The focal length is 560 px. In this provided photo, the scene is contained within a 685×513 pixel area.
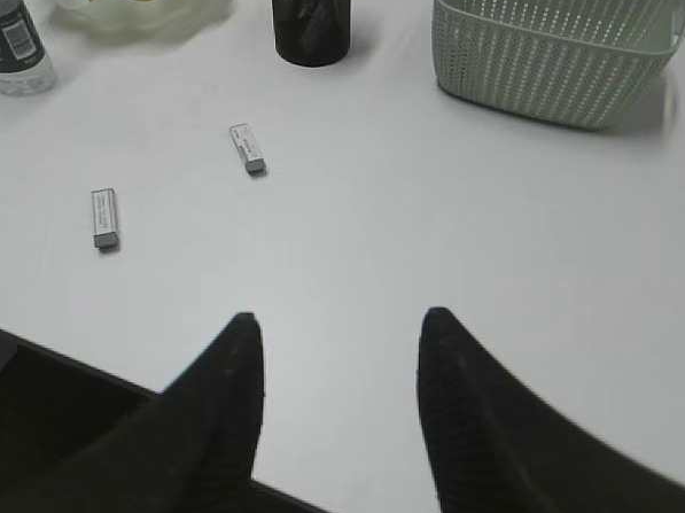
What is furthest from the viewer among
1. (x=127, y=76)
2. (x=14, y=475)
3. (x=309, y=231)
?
(x=14, y=475)

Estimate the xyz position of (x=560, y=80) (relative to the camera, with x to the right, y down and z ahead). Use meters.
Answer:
(0.173, -0.140, 0.443)

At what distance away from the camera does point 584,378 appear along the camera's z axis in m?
0.345

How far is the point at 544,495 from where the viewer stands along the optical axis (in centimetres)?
6.2

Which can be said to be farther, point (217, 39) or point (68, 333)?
point (217, 39)

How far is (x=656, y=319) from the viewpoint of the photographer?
0.369 m

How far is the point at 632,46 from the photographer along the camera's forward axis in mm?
509

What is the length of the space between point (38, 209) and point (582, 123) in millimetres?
435

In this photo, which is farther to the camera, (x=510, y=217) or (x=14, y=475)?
(x=14, y=475)

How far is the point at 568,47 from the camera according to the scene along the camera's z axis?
420 millimetres

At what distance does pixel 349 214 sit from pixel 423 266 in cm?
7.0

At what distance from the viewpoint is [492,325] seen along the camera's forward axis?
365mm

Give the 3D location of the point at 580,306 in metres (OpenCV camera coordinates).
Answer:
(0.157, 0.033, 0.374)

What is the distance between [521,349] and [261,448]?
0.169m

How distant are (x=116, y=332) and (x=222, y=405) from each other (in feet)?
1.002

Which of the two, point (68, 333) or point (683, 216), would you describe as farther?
point (683, 216)

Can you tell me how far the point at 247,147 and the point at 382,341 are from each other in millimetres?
195

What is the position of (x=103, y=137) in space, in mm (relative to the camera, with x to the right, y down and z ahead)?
(-196, -98, 466)

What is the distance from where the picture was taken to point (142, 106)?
48.9cm

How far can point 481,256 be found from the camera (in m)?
0.398

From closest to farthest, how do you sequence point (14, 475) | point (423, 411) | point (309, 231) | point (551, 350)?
1. point (423, 411)
2. point (551, 350)
3. point (309, 231)
4. point (14, 475)

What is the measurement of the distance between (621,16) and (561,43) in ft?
0.449

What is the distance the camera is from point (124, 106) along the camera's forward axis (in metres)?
0.489
